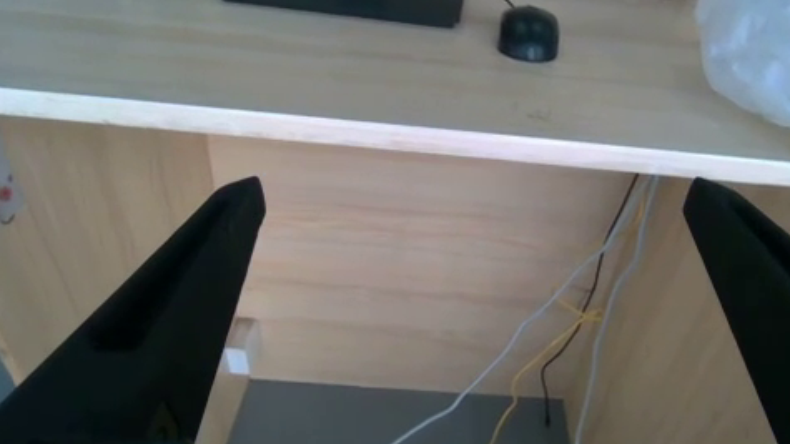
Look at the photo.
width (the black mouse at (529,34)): 0.047 meters
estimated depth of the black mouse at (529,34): 0.453 meters
